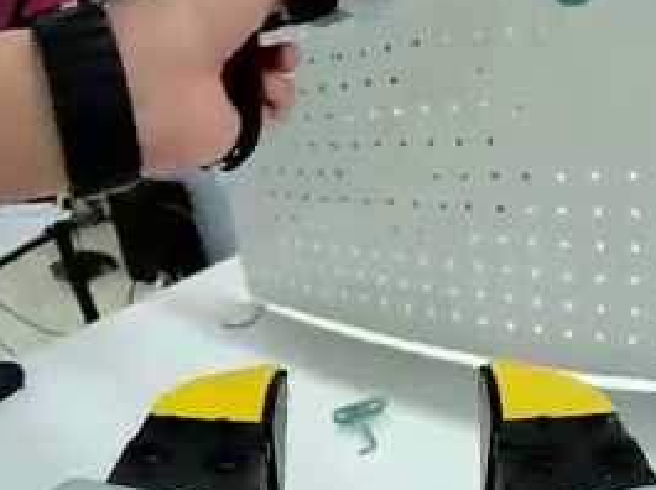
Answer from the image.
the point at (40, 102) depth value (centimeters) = 13
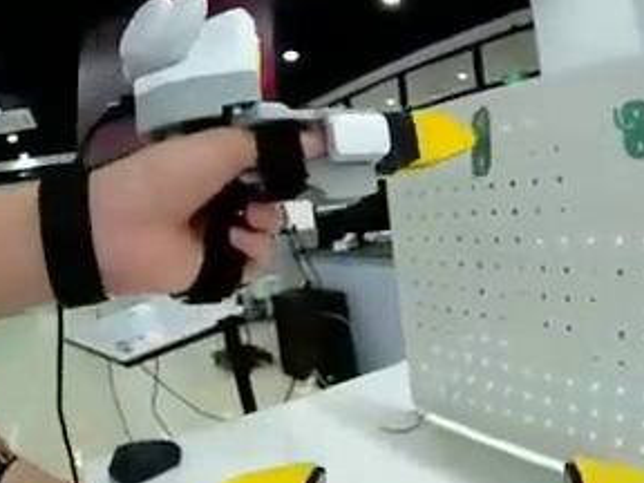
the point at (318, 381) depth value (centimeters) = 270
